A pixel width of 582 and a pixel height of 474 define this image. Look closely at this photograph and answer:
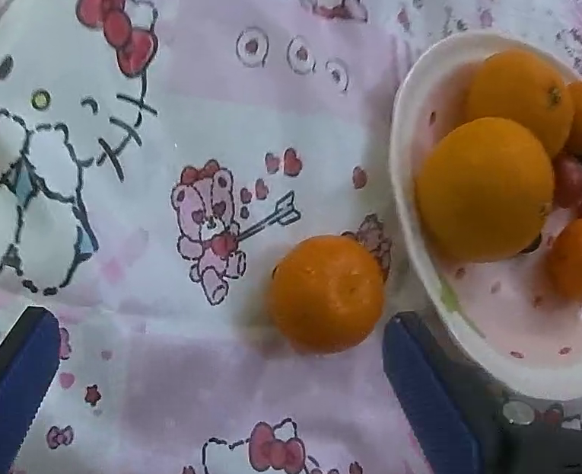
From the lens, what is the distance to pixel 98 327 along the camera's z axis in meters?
0.149

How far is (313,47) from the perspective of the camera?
0.670 feet

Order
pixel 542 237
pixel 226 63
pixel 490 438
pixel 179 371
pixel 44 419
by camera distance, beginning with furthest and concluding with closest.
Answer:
pixel 542 237, pixel 226 63, pixel 179 371, pixel 44 419, pixel 490 438

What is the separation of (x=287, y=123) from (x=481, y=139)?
0.081 metres

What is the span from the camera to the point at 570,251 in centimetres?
21.2

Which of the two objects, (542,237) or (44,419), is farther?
(542,237)

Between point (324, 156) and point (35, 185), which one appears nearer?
point (35, 185)

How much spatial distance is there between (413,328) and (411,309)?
94mm

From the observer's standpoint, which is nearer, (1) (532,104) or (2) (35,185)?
(2) (35,185)

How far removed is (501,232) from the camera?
6.97 inches

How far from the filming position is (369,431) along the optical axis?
0.186 m

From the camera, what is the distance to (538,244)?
22.2 cm

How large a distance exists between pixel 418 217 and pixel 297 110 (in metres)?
0.069

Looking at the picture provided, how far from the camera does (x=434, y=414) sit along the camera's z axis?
8.9cm

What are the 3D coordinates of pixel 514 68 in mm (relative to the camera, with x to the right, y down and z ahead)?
(113, -78, 201)

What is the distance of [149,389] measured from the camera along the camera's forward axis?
0.155 meters

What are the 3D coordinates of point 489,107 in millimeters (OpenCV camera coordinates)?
(99, -60, 209)

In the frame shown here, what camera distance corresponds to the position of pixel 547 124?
200 mm

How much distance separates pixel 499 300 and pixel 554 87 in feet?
0.356

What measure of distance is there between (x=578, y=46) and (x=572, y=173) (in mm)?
121

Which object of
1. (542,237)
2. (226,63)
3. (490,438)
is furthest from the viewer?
(542,237)

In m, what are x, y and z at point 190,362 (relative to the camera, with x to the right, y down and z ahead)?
(-0.035, 0.046, 0.164)
